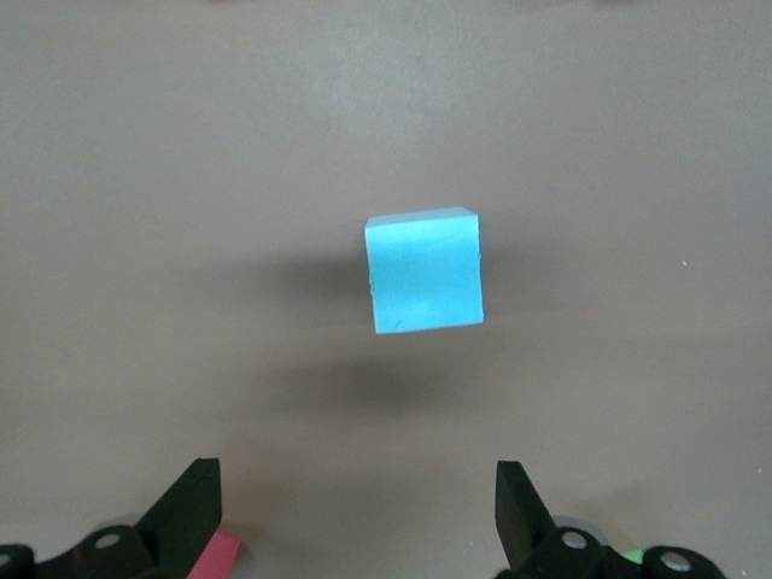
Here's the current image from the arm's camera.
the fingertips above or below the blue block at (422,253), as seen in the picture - Below.
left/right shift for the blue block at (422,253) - Right 2.8 cm.
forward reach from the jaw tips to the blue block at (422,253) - 9.2 cm.
